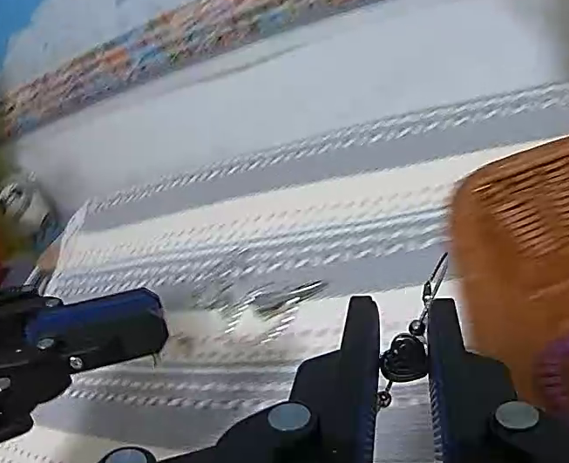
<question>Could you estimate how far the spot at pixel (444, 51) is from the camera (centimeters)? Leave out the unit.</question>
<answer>42.0</answer>
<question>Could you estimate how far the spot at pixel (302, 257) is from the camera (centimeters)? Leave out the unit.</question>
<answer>42.5</answer>
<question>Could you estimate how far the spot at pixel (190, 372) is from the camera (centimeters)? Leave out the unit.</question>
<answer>39.6</answer>
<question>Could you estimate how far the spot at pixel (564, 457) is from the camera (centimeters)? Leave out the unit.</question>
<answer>6.5</answer>
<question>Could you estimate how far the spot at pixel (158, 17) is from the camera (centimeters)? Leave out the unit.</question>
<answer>47.1</answer>
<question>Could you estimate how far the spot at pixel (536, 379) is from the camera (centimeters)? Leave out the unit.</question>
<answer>21.9</answer>
